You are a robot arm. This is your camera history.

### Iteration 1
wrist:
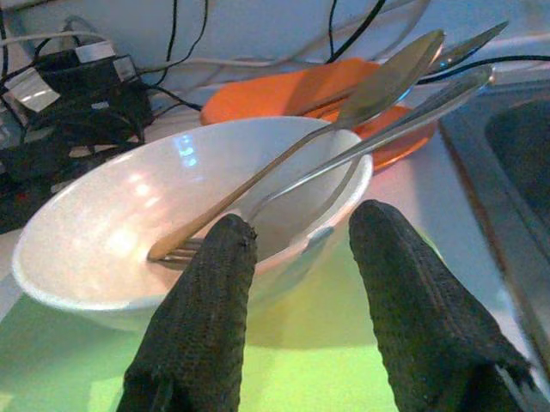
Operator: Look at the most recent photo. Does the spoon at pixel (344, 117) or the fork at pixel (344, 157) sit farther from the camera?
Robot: The spoon is farther.
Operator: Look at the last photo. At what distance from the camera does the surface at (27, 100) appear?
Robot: 44.7 cm from the camera.

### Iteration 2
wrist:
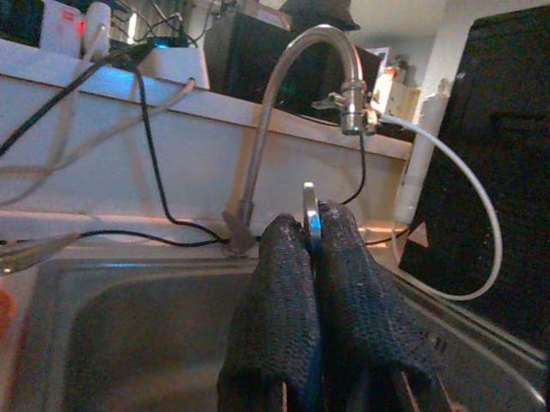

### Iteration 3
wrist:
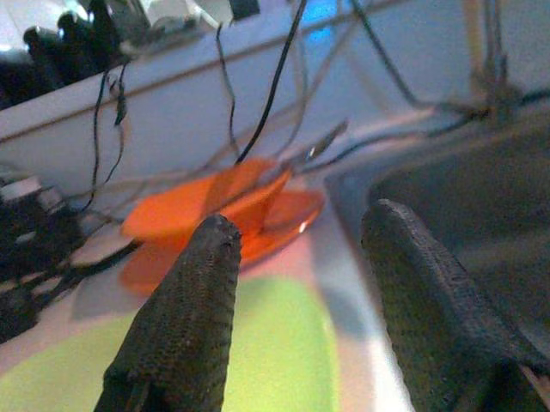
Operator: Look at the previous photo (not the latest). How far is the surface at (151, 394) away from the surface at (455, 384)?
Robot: It's about 40.7 cm.
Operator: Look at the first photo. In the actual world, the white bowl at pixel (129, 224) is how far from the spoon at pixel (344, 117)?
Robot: Estimated: 13.6 cm.
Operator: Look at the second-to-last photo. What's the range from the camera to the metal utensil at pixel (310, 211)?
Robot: The metal utensil at pixel (310, 211) sits about 8.8 cm away.
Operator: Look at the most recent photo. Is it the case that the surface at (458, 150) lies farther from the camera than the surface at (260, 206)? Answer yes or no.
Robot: yes
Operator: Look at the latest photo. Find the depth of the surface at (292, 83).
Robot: It's 49.1 cm away.
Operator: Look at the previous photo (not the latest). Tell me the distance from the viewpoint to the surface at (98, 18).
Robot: Estimated at 39.9 cm.
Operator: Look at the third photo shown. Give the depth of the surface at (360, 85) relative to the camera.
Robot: Roughly 49.4 cm.
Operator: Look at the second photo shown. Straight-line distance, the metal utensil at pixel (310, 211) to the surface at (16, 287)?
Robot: Around 39.2 cm, point to point.
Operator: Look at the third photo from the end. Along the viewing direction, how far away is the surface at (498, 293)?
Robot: Roughly 17.0 cm.
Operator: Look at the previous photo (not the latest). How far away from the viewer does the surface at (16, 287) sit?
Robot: 35.4 cm or so.
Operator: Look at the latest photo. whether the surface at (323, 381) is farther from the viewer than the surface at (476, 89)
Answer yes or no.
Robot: no
